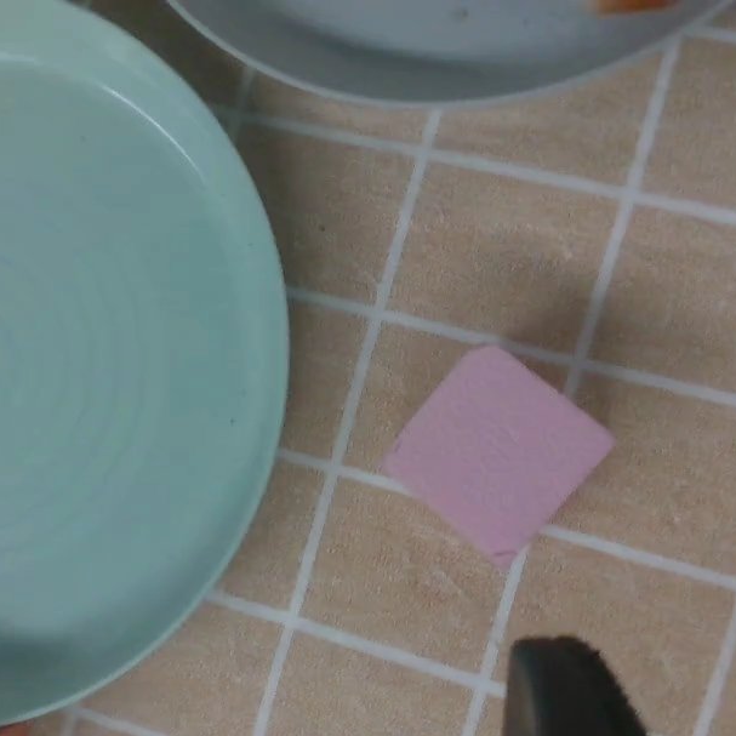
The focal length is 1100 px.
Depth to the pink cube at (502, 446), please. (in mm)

Its depth is about 228 millimeters.

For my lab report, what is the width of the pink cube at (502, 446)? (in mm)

It's about 34 millimeters across.

